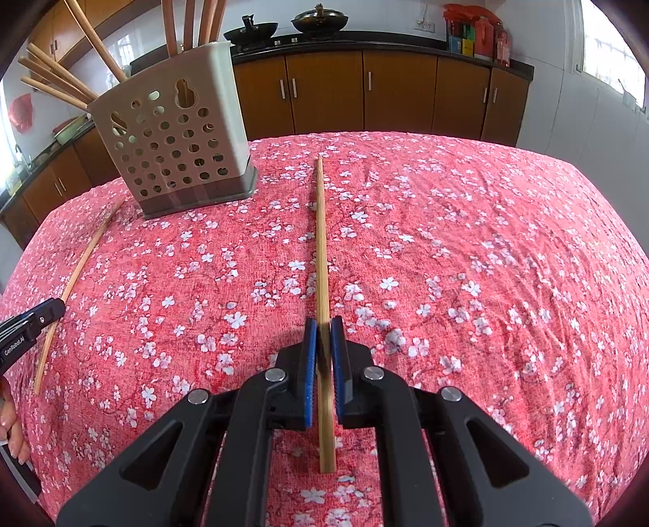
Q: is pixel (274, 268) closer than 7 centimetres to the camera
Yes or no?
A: No.
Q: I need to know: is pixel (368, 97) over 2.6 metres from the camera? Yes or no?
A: No.
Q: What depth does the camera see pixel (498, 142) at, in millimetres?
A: 1239 millimetres.
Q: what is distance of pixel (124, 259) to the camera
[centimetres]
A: 17.5 centimetres.
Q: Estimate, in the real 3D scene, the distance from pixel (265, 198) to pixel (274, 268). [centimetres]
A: 8.2 centimetres.
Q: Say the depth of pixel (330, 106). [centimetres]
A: 110.0 centimetres.
